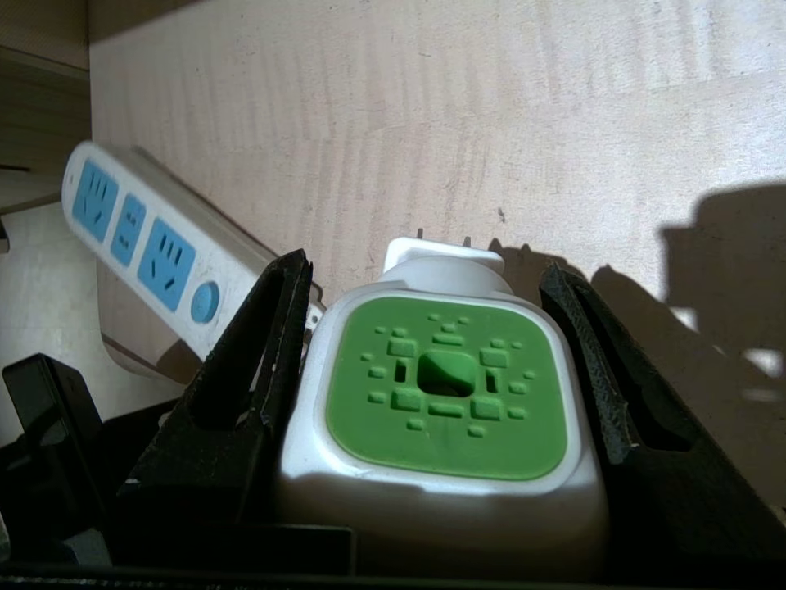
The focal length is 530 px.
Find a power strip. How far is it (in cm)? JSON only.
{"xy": [176, 251], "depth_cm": 25.3}
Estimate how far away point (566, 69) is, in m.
0.175
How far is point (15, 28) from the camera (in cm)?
29.6
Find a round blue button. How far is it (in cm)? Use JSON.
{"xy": [205, 297], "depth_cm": 24.2}
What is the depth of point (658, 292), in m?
0.163
